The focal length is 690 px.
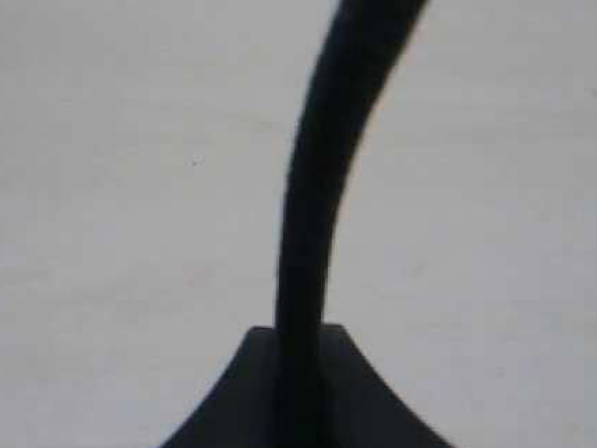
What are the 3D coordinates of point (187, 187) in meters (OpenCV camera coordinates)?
(-0.039, -0.013, 0.239)

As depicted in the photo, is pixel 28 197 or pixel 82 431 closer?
pixel 82 431

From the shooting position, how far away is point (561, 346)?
223 millimetres

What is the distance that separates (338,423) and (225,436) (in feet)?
0.046

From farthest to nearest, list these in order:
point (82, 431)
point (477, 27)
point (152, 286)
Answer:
point (477, 27), point (152, 286), point (82, 431)

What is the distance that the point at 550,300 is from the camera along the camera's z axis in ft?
0.756

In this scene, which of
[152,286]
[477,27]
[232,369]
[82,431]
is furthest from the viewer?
[477,27]

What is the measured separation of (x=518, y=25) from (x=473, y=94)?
0.152ft

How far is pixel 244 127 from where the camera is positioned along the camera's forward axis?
0.255m

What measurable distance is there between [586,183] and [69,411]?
19.3cm

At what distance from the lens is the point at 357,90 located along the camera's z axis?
0.065 m

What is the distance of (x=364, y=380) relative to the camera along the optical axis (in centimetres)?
9.5

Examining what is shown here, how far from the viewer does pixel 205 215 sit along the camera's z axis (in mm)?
234

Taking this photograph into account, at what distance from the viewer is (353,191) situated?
24.5cm

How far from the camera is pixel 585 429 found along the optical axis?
0.689 ft

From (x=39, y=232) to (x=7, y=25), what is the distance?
0.098m

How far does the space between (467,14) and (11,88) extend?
18.8 cm

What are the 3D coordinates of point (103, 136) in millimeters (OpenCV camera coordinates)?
(-71, -32, 247)

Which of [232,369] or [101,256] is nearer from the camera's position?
[232,369]

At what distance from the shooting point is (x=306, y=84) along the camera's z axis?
26.8 centimetres

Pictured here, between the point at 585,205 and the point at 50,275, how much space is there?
186 mm

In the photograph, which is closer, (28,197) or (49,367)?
(49,367)

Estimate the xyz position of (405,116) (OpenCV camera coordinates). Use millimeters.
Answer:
(41, -41, 264)
